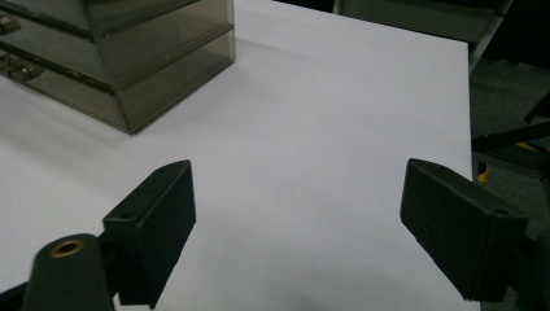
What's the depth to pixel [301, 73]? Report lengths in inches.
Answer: 10.8 inches
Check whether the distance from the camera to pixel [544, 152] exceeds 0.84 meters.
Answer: yes
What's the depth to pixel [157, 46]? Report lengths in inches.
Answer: 7.5 inches
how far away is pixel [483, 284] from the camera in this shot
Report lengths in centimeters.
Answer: 6.5 centimeters
